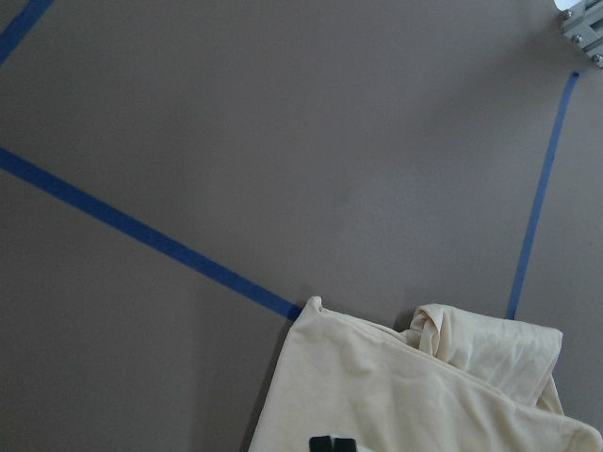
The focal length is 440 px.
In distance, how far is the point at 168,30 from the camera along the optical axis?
0.950 ft

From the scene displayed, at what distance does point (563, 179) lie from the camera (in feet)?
1.369

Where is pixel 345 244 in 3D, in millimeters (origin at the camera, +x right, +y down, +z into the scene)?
(30, 11, 307)

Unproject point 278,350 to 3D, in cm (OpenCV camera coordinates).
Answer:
(-1.5, 7.8, 27.9)

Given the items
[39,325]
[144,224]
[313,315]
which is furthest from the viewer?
[313,315]

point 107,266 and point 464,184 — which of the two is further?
point 464,184

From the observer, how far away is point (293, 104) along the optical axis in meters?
0.316

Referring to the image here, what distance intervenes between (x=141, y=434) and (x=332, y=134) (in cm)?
23.0

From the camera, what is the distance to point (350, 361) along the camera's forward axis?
0.291 meters

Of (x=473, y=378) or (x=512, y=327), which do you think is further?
(x=512, y=327)

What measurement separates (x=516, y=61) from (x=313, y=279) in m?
0.305

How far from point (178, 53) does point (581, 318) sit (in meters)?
0.398

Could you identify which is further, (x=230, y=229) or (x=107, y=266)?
(x=230, y=229)

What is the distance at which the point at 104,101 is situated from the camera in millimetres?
266

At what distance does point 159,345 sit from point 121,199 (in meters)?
0.089

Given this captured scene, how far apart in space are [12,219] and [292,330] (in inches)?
6.75

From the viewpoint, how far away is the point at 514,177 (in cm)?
39.1

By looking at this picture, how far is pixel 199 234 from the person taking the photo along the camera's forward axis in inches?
10.76

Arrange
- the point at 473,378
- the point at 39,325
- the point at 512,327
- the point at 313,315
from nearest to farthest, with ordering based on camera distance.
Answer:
the point at 39,325, the point at 313,315, the point at 473,378, the point at 512,327

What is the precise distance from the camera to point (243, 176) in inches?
11.45

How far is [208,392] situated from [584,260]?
0.356m

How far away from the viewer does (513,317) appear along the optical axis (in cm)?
35.9

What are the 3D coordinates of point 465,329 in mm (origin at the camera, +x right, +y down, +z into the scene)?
(125, 77, 333)
